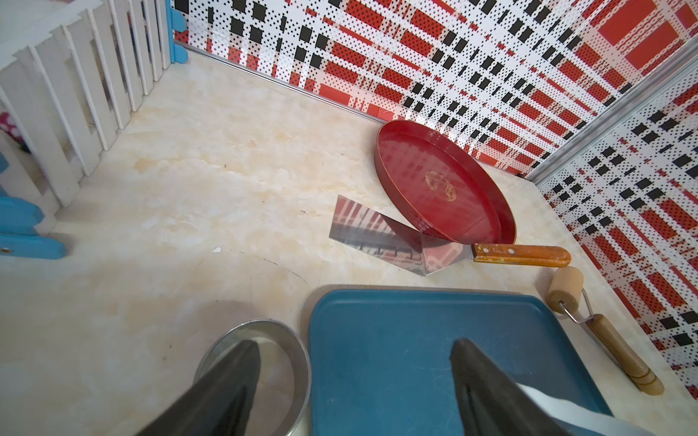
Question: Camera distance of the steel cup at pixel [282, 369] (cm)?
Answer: 18.7 centimetres.

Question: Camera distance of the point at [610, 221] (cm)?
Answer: 61.8 centimetres.

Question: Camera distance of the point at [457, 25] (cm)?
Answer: 45.8 centimetres.

